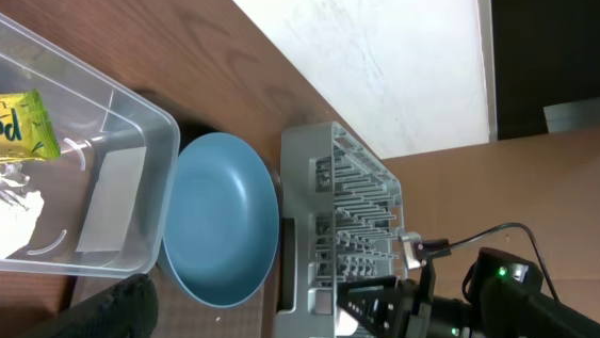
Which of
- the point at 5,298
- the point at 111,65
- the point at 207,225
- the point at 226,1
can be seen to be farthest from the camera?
the point at 226,1

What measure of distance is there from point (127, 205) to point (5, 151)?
88mm

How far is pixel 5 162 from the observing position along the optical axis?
23.0cm

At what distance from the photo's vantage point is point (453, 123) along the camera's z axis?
0.95 metres

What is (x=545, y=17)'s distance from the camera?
597 millimetres

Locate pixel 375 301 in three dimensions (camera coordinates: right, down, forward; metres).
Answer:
(0.087, 0.152, 0.393)

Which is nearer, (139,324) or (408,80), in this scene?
(139,324)

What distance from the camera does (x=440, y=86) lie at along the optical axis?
0.80 metres

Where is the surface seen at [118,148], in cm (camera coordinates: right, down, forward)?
(-16.4, -1.8, 32.3)

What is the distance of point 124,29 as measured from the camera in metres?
0.38

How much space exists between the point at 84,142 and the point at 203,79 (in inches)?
7.74

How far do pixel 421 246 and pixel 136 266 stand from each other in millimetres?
301

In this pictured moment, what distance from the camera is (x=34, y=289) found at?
277 mm

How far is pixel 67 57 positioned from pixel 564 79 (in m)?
0.94

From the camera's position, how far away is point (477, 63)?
2.346 ft

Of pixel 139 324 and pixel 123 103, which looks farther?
pixel 123 103

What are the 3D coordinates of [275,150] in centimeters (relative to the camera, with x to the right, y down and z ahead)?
(-4.3, -3.2, 62.0)

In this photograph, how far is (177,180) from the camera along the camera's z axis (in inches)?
16.14

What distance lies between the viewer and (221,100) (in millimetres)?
509

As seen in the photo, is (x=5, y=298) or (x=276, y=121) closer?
(x=5, y=298)

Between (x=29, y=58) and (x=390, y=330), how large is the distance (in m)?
0.40

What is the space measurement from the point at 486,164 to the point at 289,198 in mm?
730

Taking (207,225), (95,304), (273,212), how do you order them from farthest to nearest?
(273,212), (207,225), (95,304)
